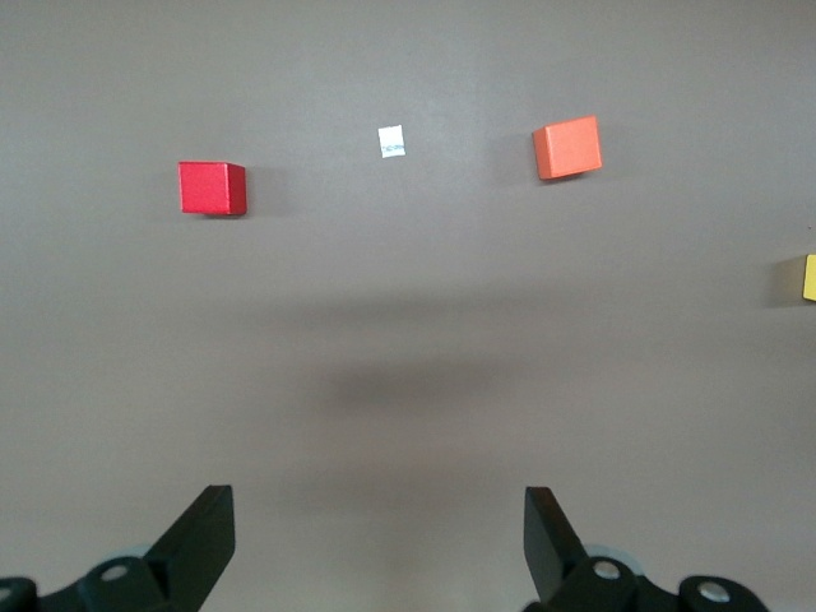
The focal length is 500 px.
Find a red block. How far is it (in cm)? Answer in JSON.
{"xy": [211, 185], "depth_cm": 47.7}
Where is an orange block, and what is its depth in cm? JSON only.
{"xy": [568, 145], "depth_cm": 46.8}
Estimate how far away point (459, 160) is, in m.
0.515
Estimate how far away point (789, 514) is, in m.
0.611
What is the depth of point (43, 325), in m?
0.552
